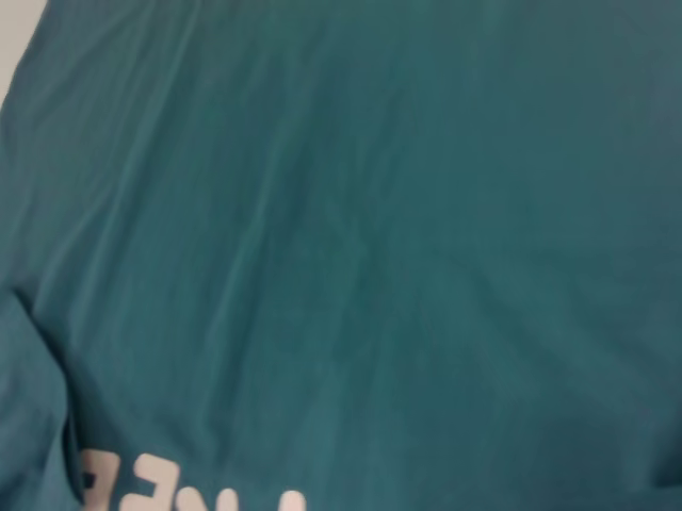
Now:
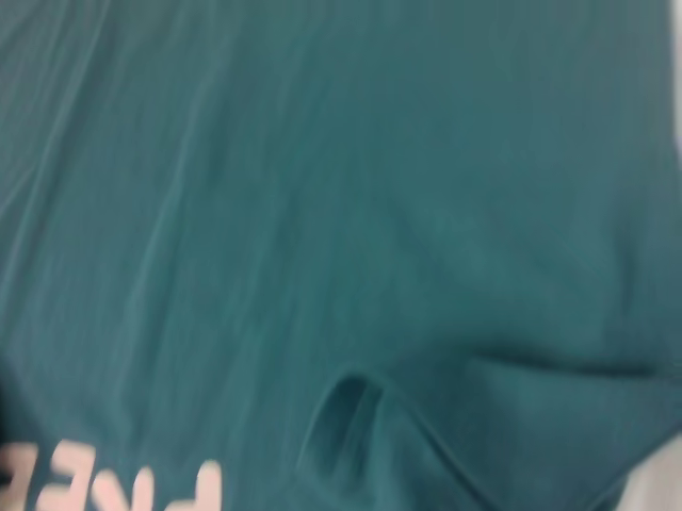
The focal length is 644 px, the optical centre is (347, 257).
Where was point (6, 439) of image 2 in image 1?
[87, 444]
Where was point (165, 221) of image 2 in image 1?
[250, 252]
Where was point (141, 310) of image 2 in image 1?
[225, 336]
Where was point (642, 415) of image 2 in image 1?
out of view
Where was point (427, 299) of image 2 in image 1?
[511, 361]
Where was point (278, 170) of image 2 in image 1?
[365, 216]
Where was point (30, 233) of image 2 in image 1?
[113, 246]
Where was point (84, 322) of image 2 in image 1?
[168, 340]
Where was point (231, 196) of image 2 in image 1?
[317, 235]
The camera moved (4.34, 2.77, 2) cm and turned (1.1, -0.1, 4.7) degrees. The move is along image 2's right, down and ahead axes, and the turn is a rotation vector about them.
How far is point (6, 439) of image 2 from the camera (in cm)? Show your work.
Match in image 1: (87, 444)
Lens distortion: small
Without the rotation = (87, 444) rotated by (-1.1, 0.1, -4.7) degrees = (104, 478)
Disparity in x = 104 - 6 = 98 px
Pixels from centre = 104 - 347 = -243 px
Depth = (focal length · move right - pixels from centre · move ahead) / disparity = (644 · 4.34 - (-243) · 2) / 98 = (2794.96 - (-486)) / 98 = 3280.96 / 98 = 33.5 cm
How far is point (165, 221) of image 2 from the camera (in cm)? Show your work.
Match in image 1: (250, 252)
Lens distortion: small
Without the rotation = (250, 252) rotated by (-1.1, 0.1, -4.7) degrees = (252, 272)
Disparity in x = 252 - 165 = 87 px
Pixels from centre = 252 - 347 = -95 px
Depth = (focal length · move right - pixels from centre · move ahead) / disparity = (644 · 4.34 - (-95) · 2) / 87 = (2794.96 - (-190)) / 87 = 2984.96 / 87 = 34.3 cm
